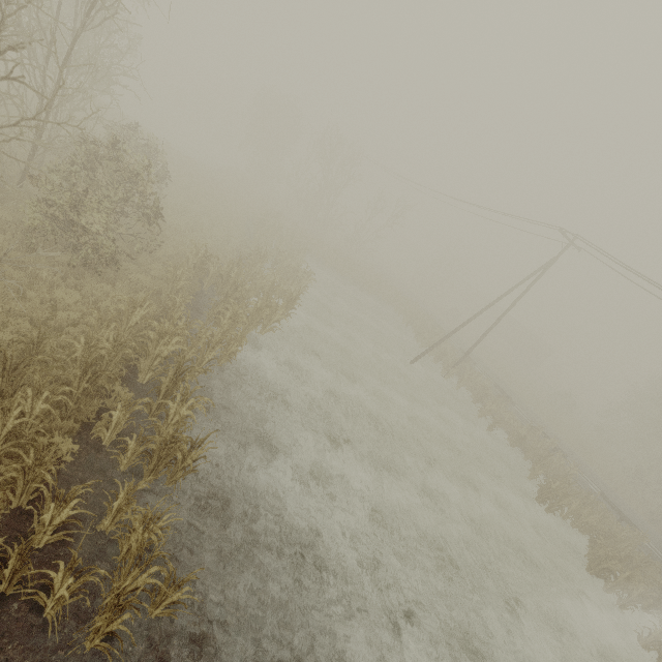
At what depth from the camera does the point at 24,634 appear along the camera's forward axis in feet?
14.4

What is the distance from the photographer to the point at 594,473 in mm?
26859

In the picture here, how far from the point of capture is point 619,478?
31.0 metres

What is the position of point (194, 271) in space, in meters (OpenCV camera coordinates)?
(-5.59, -2.44, 13.59)

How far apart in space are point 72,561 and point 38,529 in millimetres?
1440

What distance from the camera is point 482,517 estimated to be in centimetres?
1349

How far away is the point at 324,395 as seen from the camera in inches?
536

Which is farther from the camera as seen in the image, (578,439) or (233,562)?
(578,439)

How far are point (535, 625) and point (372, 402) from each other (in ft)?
29.7

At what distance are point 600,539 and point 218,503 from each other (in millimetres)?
18864

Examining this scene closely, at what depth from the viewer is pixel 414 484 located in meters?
12.5

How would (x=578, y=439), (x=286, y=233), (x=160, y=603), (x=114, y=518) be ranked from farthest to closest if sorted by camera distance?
(x=578, y=439)
(x=286, y=233)
(x=114, y=518)
(x=160, y=603)

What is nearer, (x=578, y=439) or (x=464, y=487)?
(x=464, y=487)

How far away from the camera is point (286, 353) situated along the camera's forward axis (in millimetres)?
14453

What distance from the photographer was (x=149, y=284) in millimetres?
11352

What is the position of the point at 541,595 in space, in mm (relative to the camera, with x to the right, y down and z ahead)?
(7492, 9407, 11781)

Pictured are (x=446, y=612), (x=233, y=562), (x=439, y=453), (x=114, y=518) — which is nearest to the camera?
(x=114, y=518)

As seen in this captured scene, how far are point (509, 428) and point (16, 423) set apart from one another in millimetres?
25699

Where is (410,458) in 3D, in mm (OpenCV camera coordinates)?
(3287, 5307, 13750)

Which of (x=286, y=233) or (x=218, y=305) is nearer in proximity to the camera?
(x=218, y=305)

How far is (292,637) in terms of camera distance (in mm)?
6211
